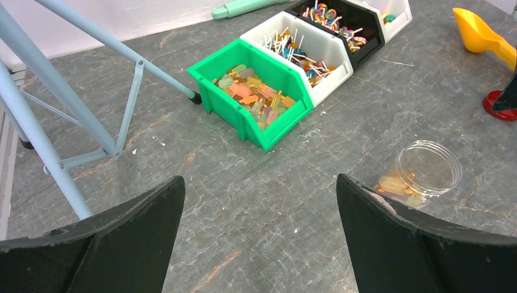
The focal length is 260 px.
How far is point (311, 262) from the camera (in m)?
0.338
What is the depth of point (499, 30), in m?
0.610
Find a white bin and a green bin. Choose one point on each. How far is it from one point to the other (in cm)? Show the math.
White bin: at (322, 46), depth ≈ 49.3 cm
Green bin: at (238, 53), depth ≈ 47.7 cm
Difference across the image ≈ 15.7 cm
Depth difference = 49.3 − 47.7 = 1.6 cm
Distance = √(difference across the image² + depth difference²) = √(15.7² + 1.6²) = 15.8 cm
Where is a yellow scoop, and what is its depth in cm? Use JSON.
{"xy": [481, 39], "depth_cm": 52.8}
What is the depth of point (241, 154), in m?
0.429
